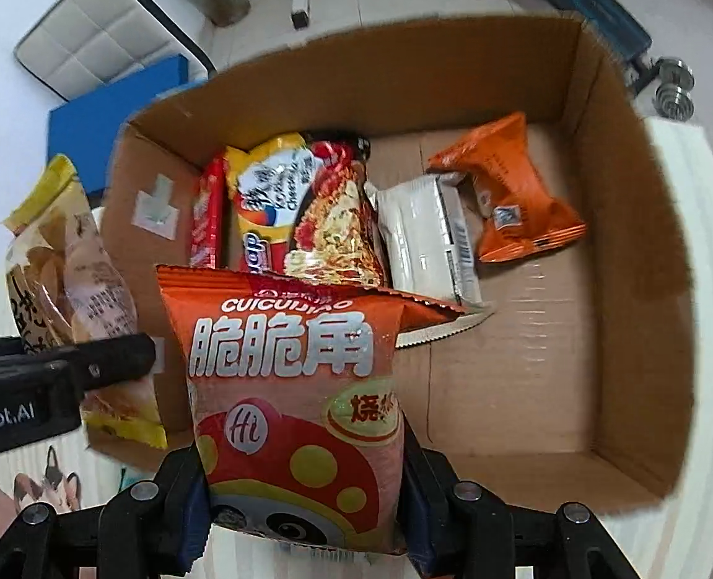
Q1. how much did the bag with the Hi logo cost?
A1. can't tell from the photo

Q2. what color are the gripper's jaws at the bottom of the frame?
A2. The gripper's jaws are mostly black.

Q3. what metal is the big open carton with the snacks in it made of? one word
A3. Cardboard

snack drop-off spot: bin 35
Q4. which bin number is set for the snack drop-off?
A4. The snack drop-off is bin 35.

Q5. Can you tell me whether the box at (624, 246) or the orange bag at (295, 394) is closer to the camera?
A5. the orange bag

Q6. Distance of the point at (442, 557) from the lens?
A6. 5.9 cm

